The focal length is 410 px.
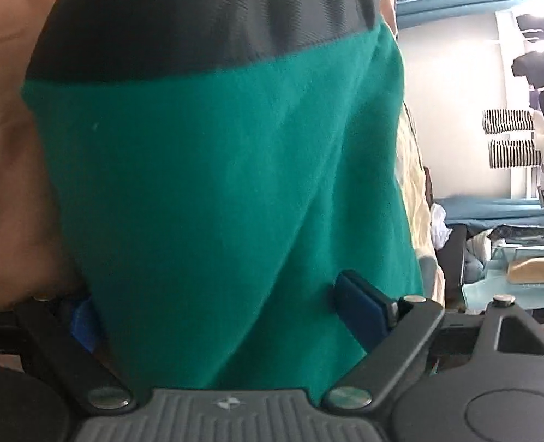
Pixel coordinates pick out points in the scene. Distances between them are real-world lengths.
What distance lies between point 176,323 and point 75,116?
59 millimetres

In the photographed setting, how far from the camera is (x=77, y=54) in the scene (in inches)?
3.15

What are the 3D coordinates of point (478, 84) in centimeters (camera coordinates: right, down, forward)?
(113.8, -70.0, 192.4)

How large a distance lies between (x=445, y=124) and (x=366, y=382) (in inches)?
92.59

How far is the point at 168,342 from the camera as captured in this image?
10.7 centimetres

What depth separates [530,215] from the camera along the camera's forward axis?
6.461ft

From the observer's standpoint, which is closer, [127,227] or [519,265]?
[127,227]

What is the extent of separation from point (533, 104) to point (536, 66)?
1.254 ft

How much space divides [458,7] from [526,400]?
2087 millimetres

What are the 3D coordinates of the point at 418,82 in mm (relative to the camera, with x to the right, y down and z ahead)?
(818, -737, 2058)

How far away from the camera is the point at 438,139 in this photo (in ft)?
7.237

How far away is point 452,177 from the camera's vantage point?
2312 mm

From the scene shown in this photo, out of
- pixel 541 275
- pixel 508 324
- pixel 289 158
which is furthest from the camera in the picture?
pixel 541 275

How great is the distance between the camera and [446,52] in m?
1.899

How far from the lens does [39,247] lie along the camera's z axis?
11.4 cm

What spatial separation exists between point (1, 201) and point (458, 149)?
7.963 feet

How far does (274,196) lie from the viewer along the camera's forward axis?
0.113m

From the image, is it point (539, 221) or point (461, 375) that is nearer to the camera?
point (461, 375)

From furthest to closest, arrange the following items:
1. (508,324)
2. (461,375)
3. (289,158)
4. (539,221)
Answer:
(539,221) → (289,158) → (508,324) → (461,375)

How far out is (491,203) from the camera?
2200 millimetres

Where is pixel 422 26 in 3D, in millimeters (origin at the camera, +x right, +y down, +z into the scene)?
(811, -990, 1868)

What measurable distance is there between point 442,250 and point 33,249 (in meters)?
2.231
